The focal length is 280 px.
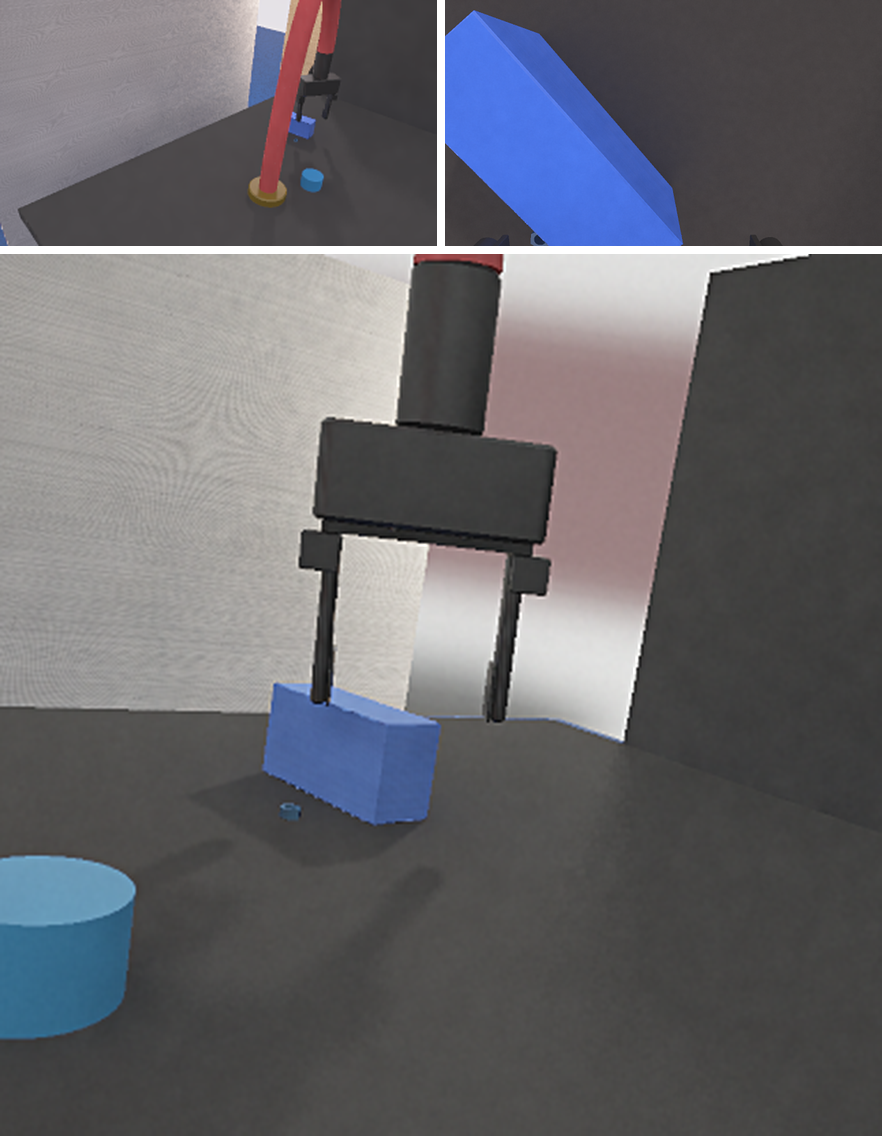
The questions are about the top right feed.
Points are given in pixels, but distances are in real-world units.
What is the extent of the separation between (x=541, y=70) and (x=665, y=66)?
6.2 cm

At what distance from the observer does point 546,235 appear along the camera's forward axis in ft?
0.323

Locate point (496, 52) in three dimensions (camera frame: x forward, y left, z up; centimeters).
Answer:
(8.7, 5.2, 2.2)

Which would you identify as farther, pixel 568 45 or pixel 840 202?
pixel 840 202

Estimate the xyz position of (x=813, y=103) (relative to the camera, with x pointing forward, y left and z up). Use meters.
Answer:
(0.149, -0.080, 0.010)

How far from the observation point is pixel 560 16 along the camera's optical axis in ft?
0.446

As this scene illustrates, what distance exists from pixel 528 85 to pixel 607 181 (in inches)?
1.58

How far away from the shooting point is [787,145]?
152 mm

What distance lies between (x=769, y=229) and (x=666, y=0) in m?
0.135

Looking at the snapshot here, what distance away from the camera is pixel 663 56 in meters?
0.141

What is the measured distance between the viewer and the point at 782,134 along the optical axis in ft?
0.496

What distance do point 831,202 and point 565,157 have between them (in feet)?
0.484

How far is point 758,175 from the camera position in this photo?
15.5cm

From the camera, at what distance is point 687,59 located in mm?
142

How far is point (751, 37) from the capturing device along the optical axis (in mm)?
142

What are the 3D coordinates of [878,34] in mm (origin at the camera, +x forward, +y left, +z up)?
(144, -110, 45)

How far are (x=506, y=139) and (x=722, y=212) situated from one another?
11.6cm

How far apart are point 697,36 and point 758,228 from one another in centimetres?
11.1

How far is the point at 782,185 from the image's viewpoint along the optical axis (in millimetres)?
156
